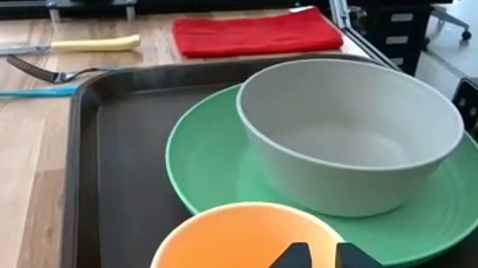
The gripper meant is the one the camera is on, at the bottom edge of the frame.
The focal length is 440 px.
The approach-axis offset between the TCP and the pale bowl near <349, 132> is 31.8 cm.
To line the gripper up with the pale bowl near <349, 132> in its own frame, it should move 4.8 cm to the right and 3.7 cm down.
